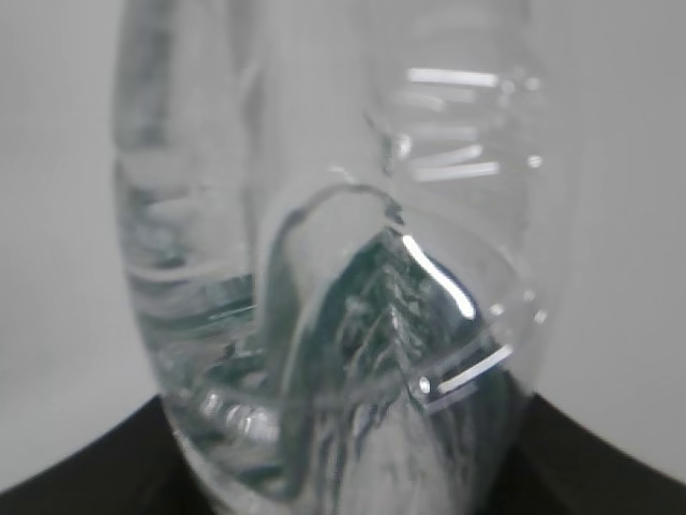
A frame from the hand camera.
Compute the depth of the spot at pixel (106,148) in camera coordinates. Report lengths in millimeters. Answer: 294 millimeters
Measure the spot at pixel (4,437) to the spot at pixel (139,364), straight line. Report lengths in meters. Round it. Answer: 0.09 meters
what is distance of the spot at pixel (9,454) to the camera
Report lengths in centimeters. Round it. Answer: 24 centimeters
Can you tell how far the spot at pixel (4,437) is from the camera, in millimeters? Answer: 234 millimeters
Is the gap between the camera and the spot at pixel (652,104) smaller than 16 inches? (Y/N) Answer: Y
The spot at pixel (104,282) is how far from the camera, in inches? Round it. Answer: 12 inches
